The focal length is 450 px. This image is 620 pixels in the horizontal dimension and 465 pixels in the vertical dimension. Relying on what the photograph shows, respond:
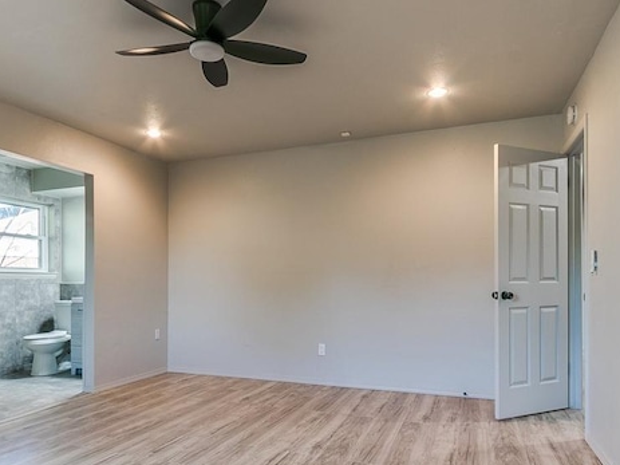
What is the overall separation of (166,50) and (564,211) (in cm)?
320

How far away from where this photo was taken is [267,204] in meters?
4.82

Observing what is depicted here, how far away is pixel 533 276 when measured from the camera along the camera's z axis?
350cm

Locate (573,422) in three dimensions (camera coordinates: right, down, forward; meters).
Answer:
(1.92, 1.40, 3.22)

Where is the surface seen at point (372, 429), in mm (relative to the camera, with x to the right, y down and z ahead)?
(446, 1401, 3075)

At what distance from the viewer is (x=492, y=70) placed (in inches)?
121

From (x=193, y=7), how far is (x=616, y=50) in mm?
2164

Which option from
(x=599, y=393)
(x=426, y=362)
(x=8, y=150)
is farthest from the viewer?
(x=426, y=362)

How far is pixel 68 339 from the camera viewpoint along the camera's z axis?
4998 millimetres

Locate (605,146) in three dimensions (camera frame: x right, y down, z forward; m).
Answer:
(1.64, -0.47, 2.59)

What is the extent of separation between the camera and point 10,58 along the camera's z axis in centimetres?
277

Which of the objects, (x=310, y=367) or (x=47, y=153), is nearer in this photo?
(x=47, y=153)

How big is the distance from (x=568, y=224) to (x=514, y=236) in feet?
2.00

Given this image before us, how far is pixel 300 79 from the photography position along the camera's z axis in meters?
3.16

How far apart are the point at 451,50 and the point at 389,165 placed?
5.44 feet

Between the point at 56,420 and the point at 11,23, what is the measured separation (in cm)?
268

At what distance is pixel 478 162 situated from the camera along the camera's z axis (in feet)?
13.5

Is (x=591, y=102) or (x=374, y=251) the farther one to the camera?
(x=374, y=251)

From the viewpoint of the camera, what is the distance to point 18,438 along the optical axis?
282 cm

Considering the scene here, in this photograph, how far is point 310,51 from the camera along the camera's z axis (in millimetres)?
2791

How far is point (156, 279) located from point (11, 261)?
183 cm

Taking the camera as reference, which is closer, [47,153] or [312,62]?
[312,62]

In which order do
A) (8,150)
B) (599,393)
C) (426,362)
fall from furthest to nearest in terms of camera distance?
(426,362), (8,150), (599,393)
